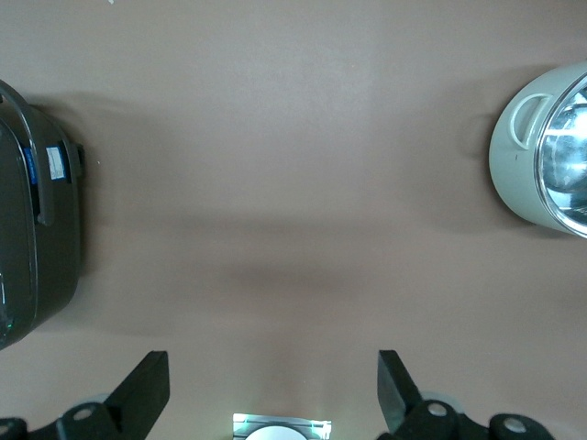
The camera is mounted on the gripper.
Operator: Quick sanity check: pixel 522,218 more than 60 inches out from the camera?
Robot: No.
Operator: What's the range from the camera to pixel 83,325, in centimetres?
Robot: 65.6
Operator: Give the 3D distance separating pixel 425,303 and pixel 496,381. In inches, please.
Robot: 8.8
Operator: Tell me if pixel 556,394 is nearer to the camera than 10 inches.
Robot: No.
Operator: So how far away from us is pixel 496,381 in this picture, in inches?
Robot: 26.7
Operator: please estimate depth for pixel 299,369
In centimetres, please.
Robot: 67.4
